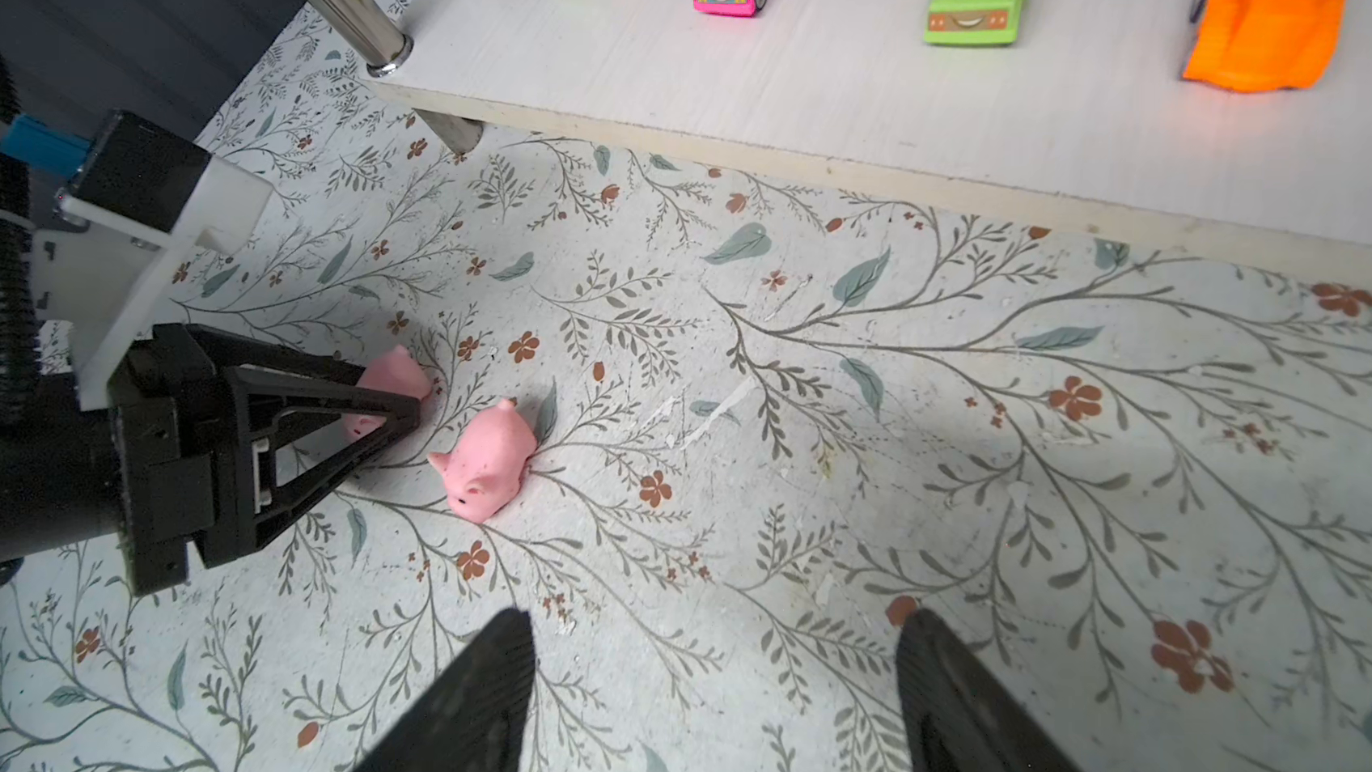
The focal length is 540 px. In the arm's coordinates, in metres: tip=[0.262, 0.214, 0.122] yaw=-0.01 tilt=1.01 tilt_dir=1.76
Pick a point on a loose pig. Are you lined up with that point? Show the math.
Loose pig: at (484, 463)
Where the gripper would land, going straight down: (805, 646)
Offset right in the picture ≈ -0.127 m
Offset up in the picture ≈ 0.064 m
Picture right, in the arm's axes = (cos(yaw), sin(yaw)) = (cos(-0.01), sin(-0.01)) = (1.000, -0.010)
Picture up, in the arm's axes = (-sin(yaw), cos(yaw)) = (0.010, 1.000)
Move = offset right * picture right + offset up * picture up = -0.127 * (1.000, -0.010) + 0.064 * (0.010, 1.000) = (-0.126, 0.065) m
Goal = tip + move = (0.262, 0.214) + (-0.126, 0.065) = (0.136, 0.279) m
Length of the move = sqrt((-0.126)^2 + 0.065^2) = 0.142 m
Lined up (within 0.02 m)? 0.142 >= 0.02, so no
